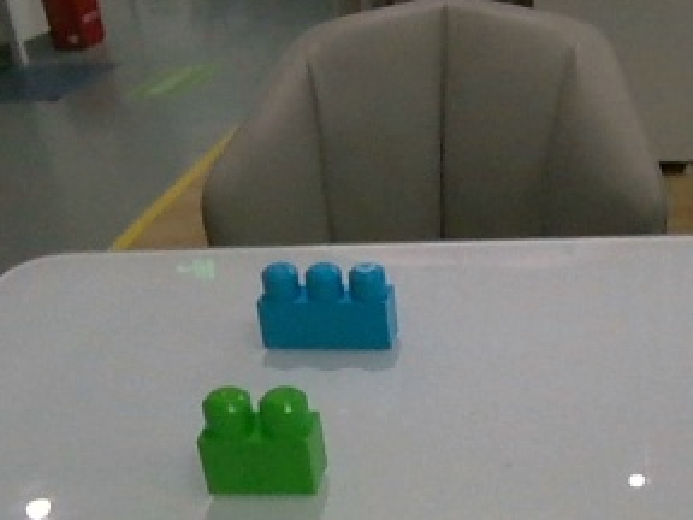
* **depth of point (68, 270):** 91.3 centimetres.
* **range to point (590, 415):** 59.4 centimetres.
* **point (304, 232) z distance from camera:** 105.2 centimetres.
